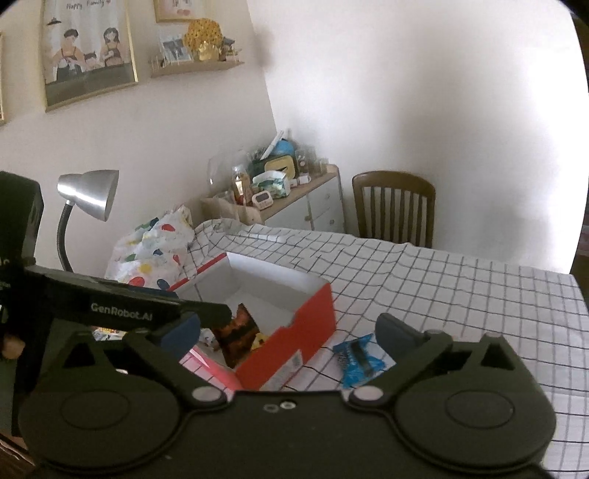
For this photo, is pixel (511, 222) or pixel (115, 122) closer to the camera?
pixel (115, 122)
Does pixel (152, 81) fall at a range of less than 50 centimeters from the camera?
nope
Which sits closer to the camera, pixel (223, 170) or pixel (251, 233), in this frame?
pixel (251, 233)
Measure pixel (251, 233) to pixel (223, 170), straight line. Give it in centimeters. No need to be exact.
~35 centimeters
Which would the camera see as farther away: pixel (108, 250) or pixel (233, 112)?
pixel (233, 112)
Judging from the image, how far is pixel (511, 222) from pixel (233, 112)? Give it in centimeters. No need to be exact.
~141 centimeters
